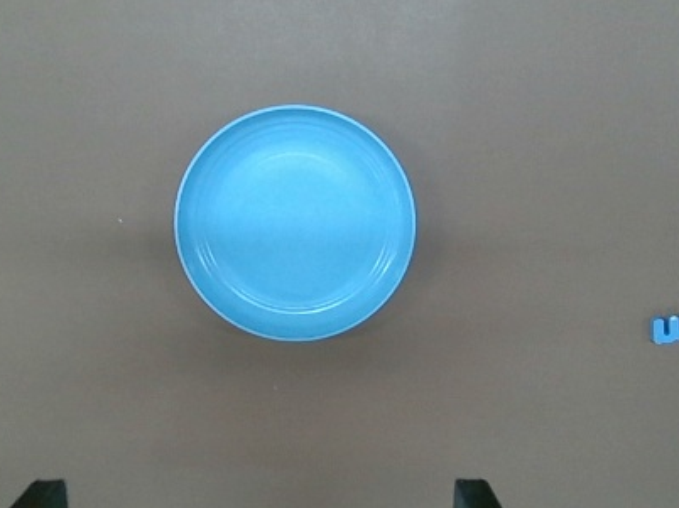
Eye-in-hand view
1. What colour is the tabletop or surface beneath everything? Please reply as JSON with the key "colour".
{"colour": "greyish brown"}
2. What's the depth to point [184, 196] in inches? Reply in plain English.
The depth is 20.8 inches.
3. Give me the direct distance from point [105, 323] to point [36, 402]. [inches] Reply in plain English.
They're about 4.1 inches apart.
4. Q: distance between point [97, 279] and the blue plate at [296, 221] in inches? Reply in plain English.
Just about 7.2 inches.
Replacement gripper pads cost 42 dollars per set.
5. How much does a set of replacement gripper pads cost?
42 dollars
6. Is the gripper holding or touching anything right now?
Nothing, as far as I can see.
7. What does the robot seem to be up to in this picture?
No task is clearly under way, though the open gripper is positioned over a surface with a plate on it.
8. Say the depth of the blue plate at [296, 221]. [inches] Reply in plain English.
It's 21.8 inches away.
